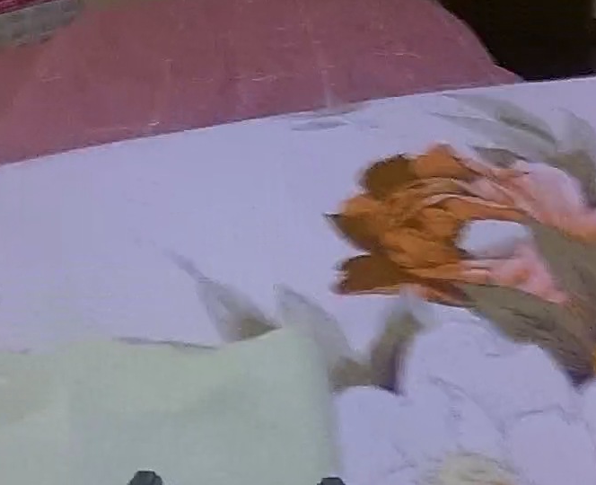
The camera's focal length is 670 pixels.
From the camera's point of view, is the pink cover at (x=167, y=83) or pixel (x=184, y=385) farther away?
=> The more distant is the pink cover at (x=167, y=83).
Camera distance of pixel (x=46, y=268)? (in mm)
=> Roughly 277 millimeters from the viewpoint.
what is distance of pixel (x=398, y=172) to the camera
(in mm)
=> 311 millimeters or so.
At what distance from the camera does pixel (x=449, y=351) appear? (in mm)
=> It's about 214 millimeters away.
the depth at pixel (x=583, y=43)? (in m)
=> Approximately 2.794 meters.
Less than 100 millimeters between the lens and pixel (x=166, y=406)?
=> No
